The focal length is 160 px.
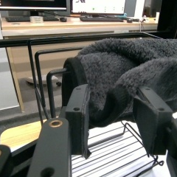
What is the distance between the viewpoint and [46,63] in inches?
55.69

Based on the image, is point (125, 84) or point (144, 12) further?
point (144, 12)

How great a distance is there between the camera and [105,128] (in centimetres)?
45.0

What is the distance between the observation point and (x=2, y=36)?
1.145 metres

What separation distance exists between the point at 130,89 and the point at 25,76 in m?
1.408

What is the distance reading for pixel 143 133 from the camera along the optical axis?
84 mm

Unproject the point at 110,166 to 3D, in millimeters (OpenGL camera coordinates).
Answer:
(48, -171, -346)

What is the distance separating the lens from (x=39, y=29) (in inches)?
47.39

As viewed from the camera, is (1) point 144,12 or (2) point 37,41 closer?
(2) point 37,41

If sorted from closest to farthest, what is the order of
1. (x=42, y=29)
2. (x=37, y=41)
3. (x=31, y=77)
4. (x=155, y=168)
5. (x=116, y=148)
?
(x=155, y=168) → (x=116, y=148) → (x=37, y=41) → (x=42, y=29) → (x=31, y=77)

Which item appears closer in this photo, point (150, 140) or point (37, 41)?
point (150, 140)

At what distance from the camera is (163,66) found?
11.3 centimetres

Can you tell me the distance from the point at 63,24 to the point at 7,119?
3.081 feet

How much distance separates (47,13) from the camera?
5.350 ft

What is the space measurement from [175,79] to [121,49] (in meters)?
0.049

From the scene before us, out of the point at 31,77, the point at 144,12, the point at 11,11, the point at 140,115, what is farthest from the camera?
the point at 144,12

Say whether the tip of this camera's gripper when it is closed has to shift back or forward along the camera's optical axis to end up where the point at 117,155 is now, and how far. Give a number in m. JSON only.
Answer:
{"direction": "forward", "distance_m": 0.258}

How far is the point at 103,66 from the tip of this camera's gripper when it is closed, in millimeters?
30

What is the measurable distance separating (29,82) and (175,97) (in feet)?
6.305

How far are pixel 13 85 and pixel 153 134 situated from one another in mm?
1424

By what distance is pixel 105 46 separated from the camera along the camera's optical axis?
141mm

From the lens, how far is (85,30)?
1.386 meters

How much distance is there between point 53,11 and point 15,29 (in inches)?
23.85

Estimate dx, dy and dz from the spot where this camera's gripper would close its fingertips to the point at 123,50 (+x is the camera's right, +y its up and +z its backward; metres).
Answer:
(0.016, 0.040, -0.022)

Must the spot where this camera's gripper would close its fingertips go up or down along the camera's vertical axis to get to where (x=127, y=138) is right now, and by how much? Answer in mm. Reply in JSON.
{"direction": "down", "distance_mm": 124}

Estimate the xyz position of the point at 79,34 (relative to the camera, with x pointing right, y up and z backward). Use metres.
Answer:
(-0.072, 0.467, -1.381)

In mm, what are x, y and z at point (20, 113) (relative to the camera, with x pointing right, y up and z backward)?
(-617, -224, -1473)
